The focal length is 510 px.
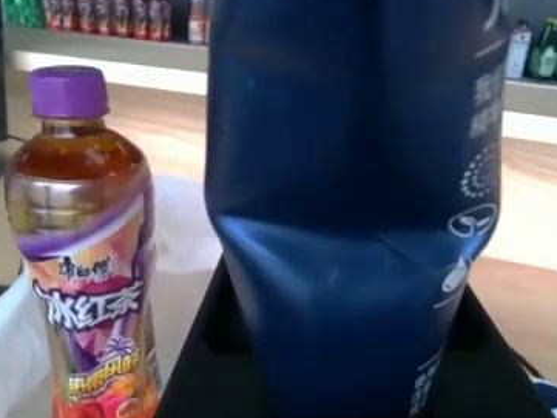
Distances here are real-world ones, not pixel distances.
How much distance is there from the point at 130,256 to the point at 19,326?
0.325 ft

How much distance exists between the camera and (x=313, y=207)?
0.052m

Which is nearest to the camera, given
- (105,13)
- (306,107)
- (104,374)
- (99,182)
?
(306,107)

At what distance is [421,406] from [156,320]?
0.334 m

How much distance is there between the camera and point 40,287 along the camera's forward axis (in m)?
0.227

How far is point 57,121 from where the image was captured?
0.214m

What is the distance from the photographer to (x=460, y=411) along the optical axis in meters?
0.070

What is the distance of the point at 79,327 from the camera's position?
0.766 feet

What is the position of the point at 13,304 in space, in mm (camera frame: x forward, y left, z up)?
(281, 145, -53)

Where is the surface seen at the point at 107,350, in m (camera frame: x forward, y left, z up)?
(0.250, 0.084, -0.070)

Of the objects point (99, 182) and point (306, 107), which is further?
point (99, 182)

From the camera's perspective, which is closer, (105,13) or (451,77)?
(451,77)

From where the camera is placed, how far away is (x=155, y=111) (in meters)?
0.577

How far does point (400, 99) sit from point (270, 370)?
0.037 meters

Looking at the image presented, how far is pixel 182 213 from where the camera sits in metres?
0.380

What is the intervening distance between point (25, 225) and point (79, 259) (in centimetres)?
2.7

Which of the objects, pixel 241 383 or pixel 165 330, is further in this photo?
pixel 165 330

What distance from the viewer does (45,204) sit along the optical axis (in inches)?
8.37

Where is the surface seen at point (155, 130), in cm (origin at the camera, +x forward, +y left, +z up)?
(58.7, 14.1, 8.8)

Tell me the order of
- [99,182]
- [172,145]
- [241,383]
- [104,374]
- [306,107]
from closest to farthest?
[306,107], [241,383], [99,182], [104,374], [172,145]

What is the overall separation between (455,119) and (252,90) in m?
0.020

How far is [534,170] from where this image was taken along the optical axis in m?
0.481
